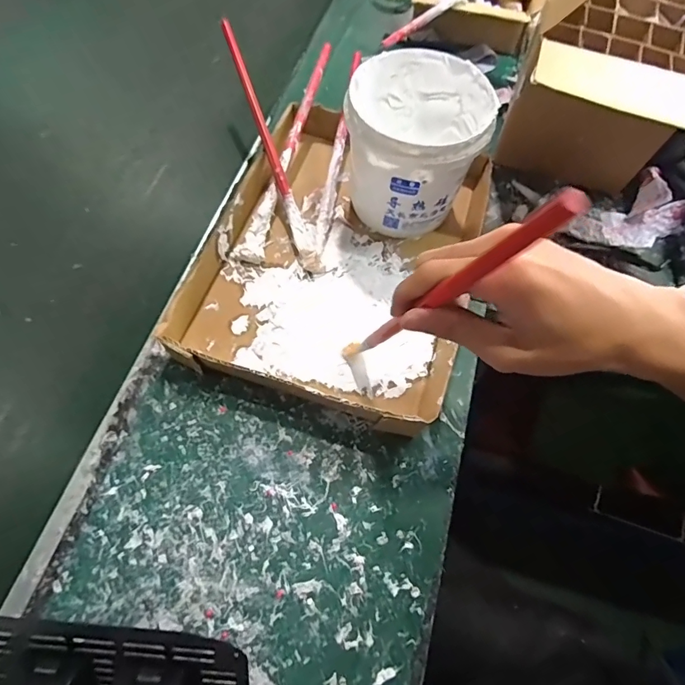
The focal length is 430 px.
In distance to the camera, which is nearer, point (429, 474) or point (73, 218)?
point (429, 474)

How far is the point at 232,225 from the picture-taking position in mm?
411

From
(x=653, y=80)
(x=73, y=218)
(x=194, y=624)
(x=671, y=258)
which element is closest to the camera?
(x=194, y=624)

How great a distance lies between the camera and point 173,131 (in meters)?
1.183

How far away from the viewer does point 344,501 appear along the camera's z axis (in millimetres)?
331

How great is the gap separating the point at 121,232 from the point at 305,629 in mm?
1152

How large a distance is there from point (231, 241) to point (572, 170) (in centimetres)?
36.6

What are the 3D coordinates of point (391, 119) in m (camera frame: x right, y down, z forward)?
(0.047, -0.214, 0.412)

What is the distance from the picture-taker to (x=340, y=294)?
1.329ft

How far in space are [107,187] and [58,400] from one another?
562 millimetres

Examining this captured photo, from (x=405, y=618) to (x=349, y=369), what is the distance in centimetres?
18.7

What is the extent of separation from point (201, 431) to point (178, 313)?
0.100 metres

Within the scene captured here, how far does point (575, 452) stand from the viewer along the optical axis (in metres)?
0.916

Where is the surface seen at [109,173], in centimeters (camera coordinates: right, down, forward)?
(-60.6, -44.0, 112.5)

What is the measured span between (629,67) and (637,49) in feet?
0.118

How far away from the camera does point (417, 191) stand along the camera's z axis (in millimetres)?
375

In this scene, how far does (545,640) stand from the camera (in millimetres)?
431

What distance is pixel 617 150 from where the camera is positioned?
1.377ft

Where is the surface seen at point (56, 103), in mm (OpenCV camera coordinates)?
(-668, -557, 1009)

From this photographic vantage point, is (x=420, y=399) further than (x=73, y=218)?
No

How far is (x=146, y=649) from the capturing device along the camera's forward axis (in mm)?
227

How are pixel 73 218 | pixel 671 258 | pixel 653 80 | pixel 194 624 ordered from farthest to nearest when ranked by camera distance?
pixel 73 218, pixel 671 258, pixel 653 80, pixel 194 624
